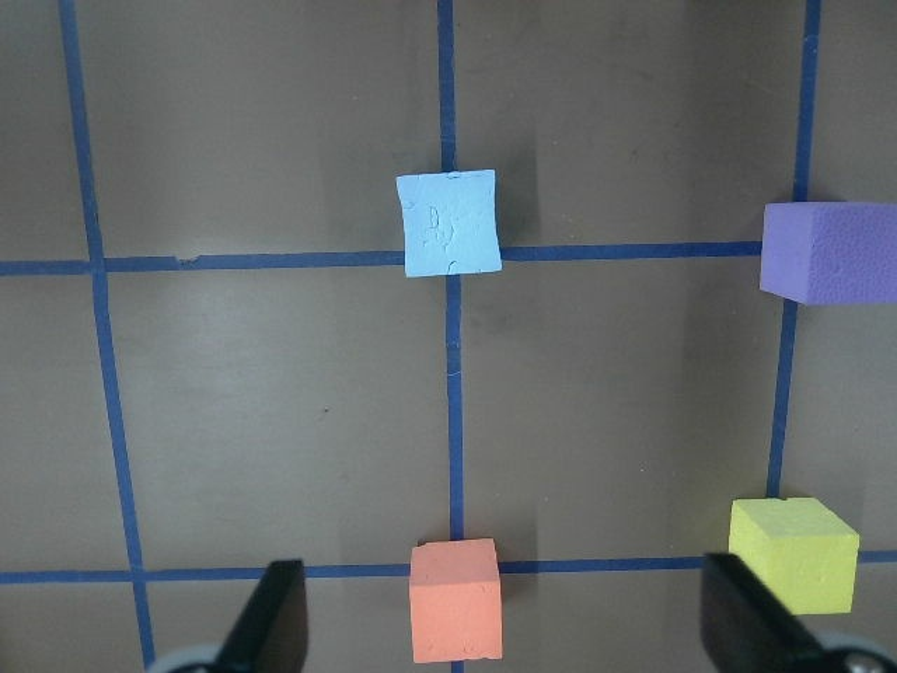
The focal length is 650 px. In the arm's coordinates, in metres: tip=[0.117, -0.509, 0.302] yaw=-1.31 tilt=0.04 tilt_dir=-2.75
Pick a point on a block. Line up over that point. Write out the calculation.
Block: pixel (453, 588)
Where the gripper would land: (467, 354)
Error right in the image ≈ -0.013 m
Error up in the image ≈ -0.150 m
Image right, in the arm's axes = (cos(yaw), sin(yaw)) = (cos(-1.31), sin(-1.31)) = (0.258, -0.966)
Image up, in the arm's axes = (-sin(yaw), cos(yaw)) = (0.966, 0.258)
Move = error right × image right + error up × image up = -0.013 × (0.258, -0.966) + (-0.150) × (0.966, 0.258) = (-0.148, -0.026) m
Target = tip + move = (0.117, -0.509) + (-0.148, -0.026) = (-0.031, -0.535) m
Length of the move = √((-0.148)² + (-0.026)²) = 0.150 m
Lined up before the move (within 0.02 m)? 0.150 ≥ 0.02, so no
